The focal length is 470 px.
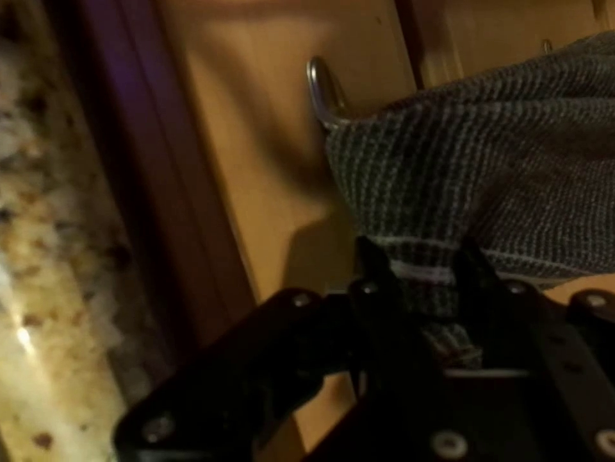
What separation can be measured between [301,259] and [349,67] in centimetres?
8.3

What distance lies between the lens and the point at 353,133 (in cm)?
16.0

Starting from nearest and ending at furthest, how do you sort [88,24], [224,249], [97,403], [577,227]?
[97,403], [88,24], [224,249], [577,227]

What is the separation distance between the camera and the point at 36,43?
0.309 ft

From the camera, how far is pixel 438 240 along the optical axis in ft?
0.504

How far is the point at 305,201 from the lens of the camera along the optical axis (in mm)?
169

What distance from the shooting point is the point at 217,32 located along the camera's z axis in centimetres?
14.9

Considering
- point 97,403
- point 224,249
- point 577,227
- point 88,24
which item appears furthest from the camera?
point 577,227

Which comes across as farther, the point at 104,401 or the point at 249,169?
the point at 249,169

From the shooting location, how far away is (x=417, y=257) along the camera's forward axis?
156 millimetres

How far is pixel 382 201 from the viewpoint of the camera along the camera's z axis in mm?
159

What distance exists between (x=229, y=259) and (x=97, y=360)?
59 mm

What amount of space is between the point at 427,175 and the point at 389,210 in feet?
0.056

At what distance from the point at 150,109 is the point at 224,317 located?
0.065 m

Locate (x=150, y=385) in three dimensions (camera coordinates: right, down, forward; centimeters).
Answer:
(-3.3, 3.3, 10.2)

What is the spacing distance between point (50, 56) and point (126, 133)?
0.035 meters

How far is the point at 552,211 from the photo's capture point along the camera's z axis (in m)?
0.168

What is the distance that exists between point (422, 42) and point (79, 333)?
0.701 feet

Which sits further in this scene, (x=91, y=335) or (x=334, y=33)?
(x=334, y=33)

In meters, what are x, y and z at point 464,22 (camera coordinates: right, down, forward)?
(0.089, -0.119, 0.263)

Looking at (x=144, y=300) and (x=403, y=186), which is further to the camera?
(x=403, y=186)

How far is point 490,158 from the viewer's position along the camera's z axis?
0.154 meters

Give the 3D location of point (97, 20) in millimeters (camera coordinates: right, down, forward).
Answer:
(-55, -55, 127)
